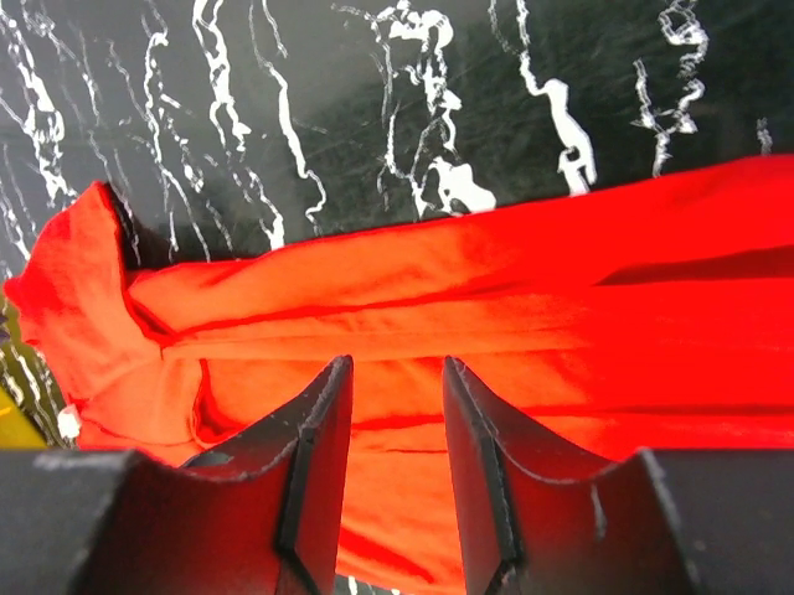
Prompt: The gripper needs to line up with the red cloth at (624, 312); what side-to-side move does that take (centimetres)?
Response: 9.4 cm to the right

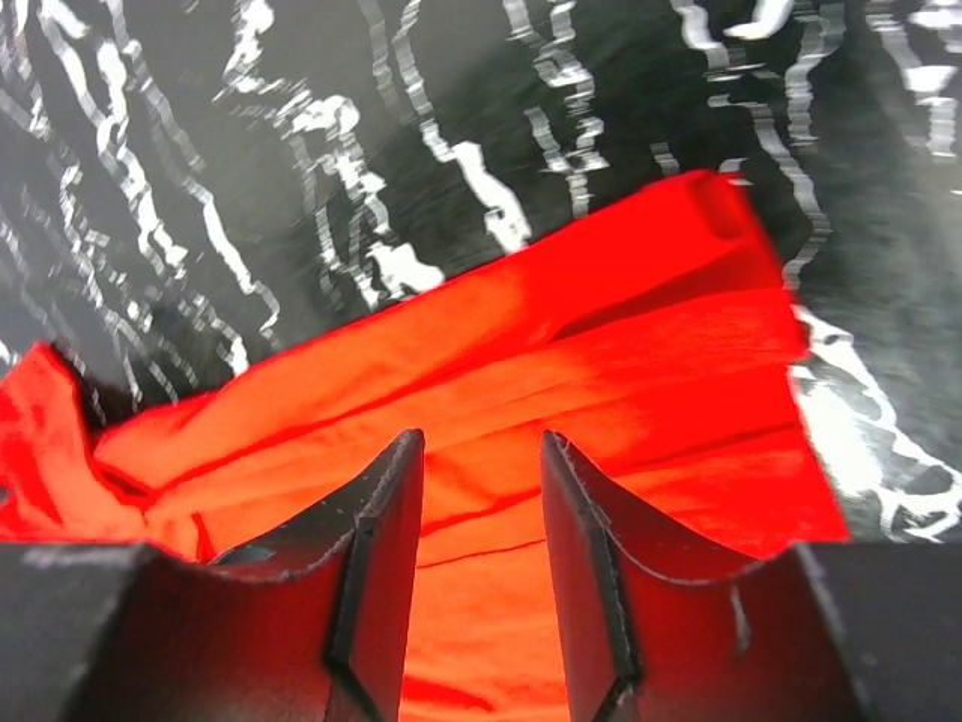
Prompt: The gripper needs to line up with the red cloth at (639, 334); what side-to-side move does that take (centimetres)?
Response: 5.5 cm to the right

